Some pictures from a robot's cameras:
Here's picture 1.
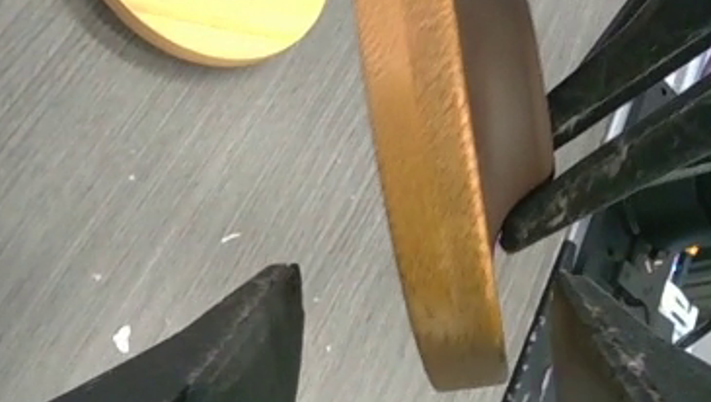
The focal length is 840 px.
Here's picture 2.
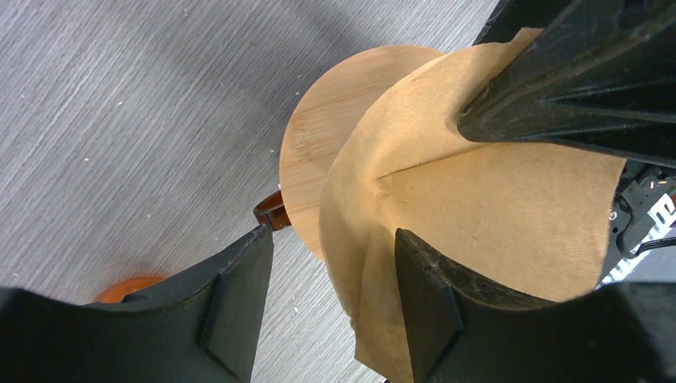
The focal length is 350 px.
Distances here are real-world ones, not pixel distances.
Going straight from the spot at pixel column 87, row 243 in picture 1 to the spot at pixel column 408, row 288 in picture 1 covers 27 cm.
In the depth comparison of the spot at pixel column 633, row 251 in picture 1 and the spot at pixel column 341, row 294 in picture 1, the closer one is the spot at pixel column 341, row 294 in picture 1.
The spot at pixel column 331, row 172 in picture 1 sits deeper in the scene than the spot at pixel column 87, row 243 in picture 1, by 7 cm.
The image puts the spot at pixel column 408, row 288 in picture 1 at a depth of 11 cm.
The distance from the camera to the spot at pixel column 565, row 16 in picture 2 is 7 cm.
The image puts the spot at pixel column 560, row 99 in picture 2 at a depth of 9 cm.
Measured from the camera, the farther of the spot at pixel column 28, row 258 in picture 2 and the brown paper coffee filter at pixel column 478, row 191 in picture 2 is the spot at pixel column 28, row 258 in picture 2.
